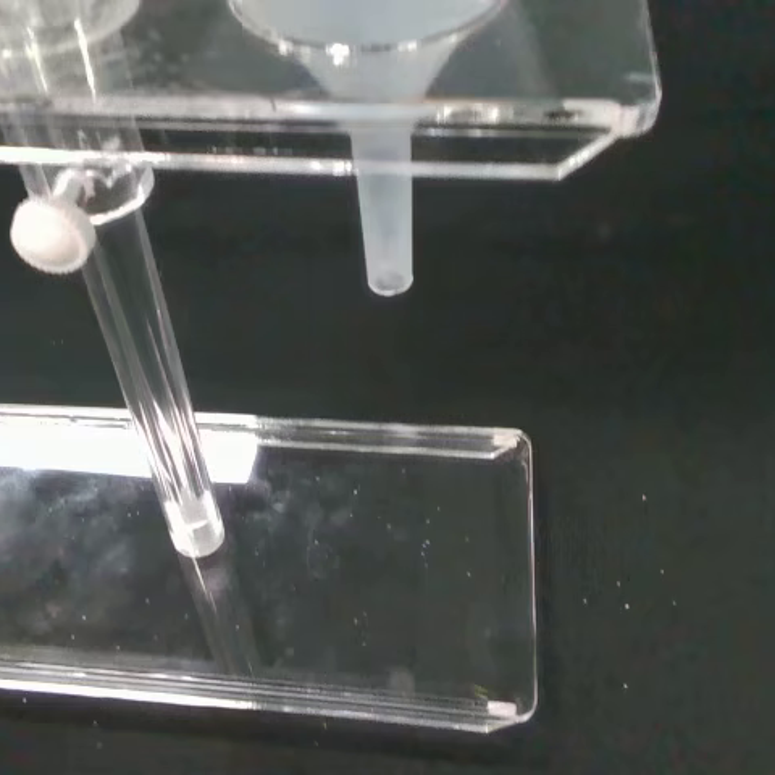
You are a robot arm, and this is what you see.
| the white knob @ (52, 233) depth (from camera) | 7 inches |
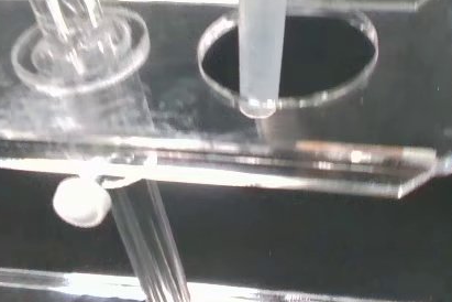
| the white knob depth (from camera) | 7 inches |
